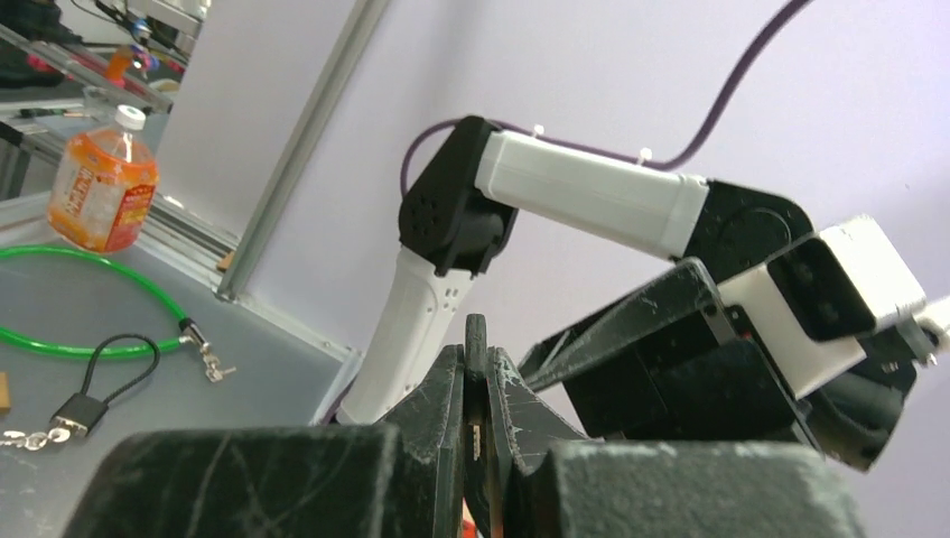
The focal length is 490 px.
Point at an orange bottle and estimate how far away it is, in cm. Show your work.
Location: (106, 176)
Opposite edges: (84, 249), (131, 106)
Size in pixels = √((131 − 84)² + (249 − 106)²) = 151 px
Physical size ≈ 20.3 cm
Depth = focal length × physical size / size in pixels = 490 × 20.3 / 151 = 65.9 cm
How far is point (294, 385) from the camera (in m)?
0.69
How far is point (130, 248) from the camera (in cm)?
71.5
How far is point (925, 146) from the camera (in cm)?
66.7
